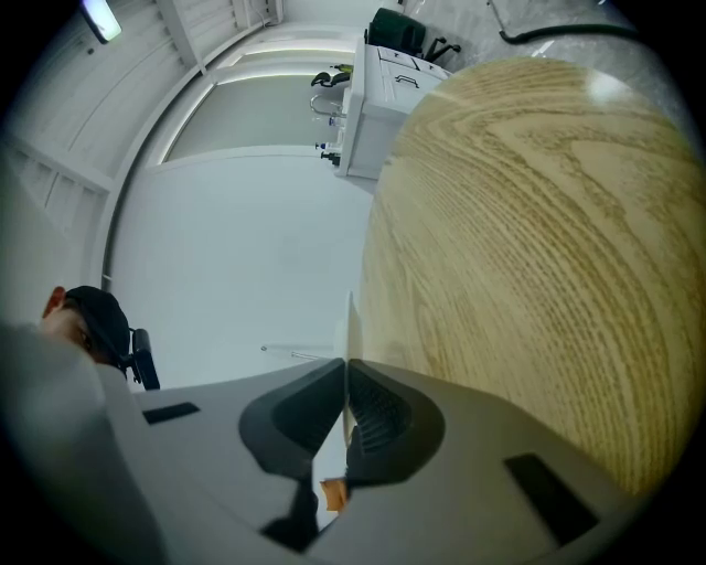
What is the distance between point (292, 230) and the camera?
847mm

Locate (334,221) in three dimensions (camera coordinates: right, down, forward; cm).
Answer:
(-10.7, -31.4, 87.2)

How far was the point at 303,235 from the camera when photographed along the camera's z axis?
2.792 feet

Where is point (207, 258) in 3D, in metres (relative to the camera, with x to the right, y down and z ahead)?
(-0.858, -0.119, 0.788)

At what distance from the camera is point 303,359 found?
0.81 m

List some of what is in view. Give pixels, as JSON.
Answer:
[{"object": "plate", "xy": [351, 321]}, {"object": "table", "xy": [531, 232]}]

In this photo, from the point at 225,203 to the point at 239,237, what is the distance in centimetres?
27.0

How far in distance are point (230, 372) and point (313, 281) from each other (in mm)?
738

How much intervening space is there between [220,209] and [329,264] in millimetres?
774

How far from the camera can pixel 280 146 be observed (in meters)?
0.88

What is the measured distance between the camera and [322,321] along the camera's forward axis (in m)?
0.83

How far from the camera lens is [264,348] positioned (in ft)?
2.60

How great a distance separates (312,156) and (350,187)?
0.33m

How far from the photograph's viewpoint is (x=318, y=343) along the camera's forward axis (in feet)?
2.69

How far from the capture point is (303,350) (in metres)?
0.81
